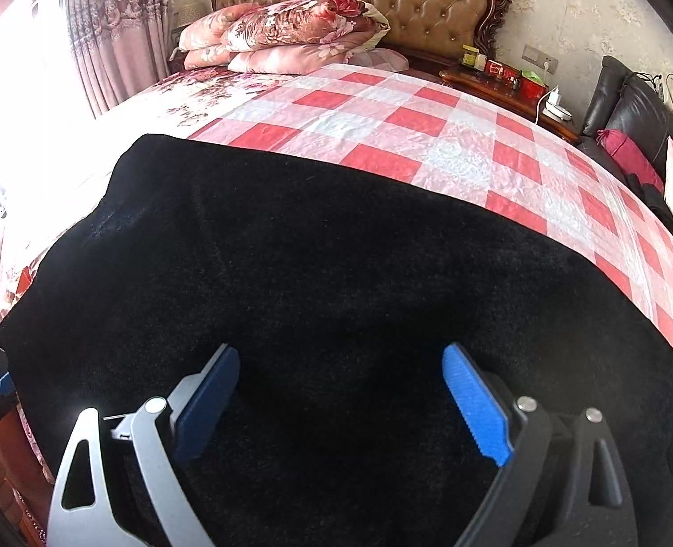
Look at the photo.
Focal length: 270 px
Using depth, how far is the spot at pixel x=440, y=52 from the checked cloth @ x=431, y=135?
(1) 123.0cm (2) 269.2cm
1
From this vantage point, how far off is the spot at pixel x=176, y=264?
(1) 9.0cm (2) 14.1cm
2
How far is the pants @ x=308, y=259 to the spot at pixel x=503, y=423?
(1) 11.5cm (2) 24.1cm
1
